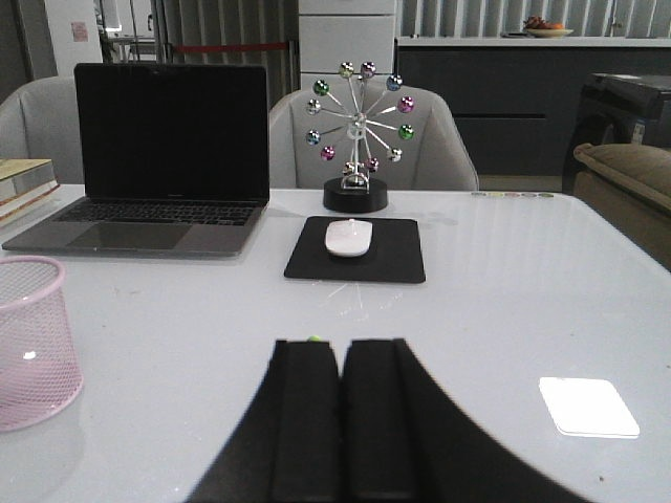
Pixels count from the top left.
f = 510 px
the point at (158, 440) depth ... 36 centimeters
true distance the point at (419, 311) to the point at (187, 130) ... 49 centimeters
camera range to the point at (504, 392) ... 41 centimeters
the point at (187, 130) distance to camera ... 81 centimeters
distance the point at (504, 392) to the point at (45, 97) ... 117 centimeters
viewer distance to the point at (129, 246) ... 65 centimeters
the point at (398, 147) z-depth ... 103 centimeters
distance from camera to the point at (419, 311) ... 52 centimeters
